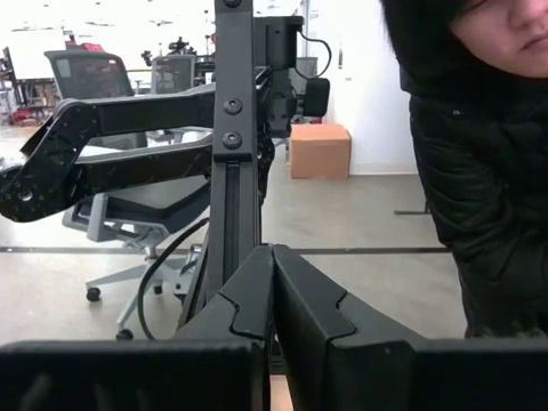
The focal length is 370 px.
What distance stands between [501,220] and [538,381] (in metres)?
0.480

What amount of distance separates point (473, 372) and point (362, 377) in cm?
1.6

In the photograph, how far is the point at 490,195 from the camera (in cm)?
44.8

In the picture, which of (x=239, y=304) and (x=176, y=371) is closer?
(x=176, y=371)

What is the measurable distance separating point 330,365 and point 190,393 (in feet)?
0.104

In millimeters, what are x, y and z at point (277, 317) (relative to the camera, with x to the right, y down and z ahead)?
(1, 28, 92)

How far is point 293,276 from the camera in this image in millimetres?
83

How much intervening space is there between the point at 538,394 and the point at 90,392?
1.68 inches

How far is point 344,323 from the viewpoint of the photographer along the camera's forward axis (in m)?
0.064

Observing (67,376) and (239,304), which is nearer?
(67,376)

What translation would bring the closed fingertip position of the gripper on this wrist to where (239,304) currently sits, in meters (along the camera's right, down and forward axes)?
(-0.008, 0.000, -0.041)

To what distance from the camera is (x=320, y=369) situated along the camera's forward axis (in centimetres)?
6.5

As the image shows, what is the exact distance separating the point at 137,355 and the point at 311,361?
4.4 cm

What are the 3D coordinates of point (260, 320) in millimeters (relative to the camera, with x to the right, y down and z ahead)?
(-2, 20, 65)

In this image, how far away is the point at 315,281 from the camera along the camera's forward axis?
0.080 m

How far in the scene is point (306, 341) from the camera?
72 millimetres

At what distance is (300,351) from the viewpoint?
0.250 ft

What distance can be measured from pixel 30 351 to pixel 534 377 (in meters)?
0.048

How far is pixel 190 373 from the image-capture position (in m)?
0.034

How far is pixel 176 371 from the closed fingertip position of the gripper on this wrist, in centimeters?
7.7

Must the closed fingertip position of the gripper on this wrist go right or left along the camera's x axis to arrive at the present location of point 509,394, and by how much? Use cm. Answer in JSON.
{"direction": "right", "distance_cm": 2.1}

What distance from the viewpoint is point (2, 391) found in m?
0.033

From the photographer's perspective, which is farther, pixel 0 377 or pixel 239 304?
pixel 239 304

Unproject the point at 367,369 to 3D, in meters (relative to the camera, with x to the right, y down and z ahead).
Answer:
(0.012, 0.021, 0.047)
